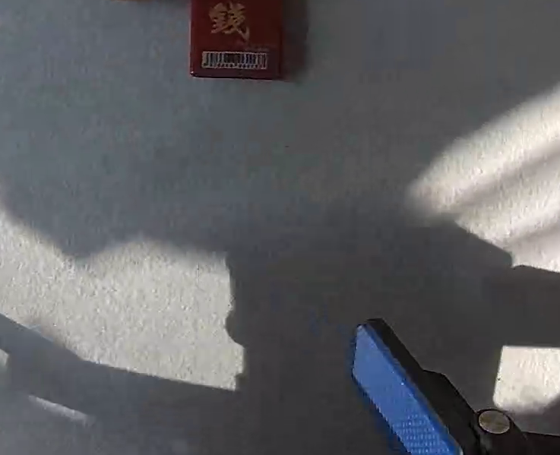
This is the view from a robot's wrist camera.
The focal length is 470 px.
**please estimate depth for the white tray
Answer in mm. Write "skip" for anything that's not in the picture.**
skip

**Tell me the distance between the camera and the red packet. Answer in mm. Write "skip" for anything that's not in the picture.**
Approximately 158 mm.

